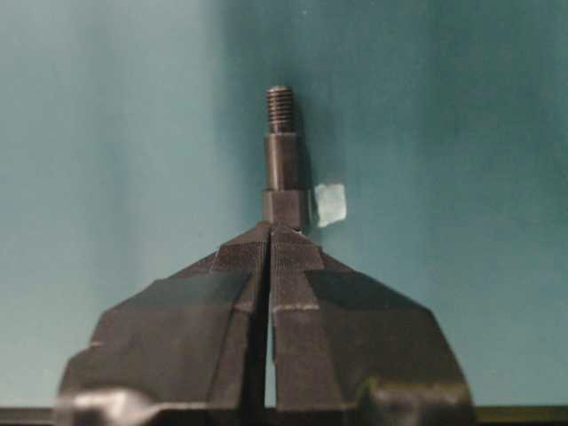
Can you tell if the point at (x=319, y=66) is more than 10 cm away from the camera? yes
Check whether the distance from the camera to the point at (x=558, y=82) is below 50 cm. yes
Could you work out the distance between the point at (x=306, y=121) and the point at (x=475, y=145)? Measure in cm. about 6.7 cm
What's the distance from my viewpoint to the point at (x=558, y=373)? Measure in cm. about 24.4 cm
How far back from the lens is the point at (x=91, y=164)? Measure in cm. about 23.5 cm
